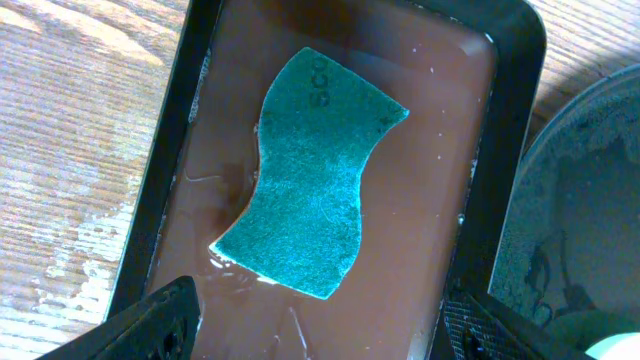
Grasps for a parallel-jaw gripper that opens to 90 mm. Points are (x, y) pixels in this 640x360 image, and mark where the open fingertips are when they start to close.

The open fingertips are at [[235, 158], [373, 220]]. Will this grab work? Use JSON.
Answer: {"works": true}

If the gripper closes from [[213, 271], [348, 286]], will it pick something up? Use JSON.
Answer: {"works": false, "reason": "slips"}

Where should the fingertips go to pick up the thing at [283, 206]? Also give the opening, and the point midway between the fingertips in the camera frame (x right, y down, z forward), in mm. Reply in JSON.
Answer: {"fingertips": [[232, 146], [376, 200]], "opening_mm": 88, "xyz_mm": [-8, -3, 184]}

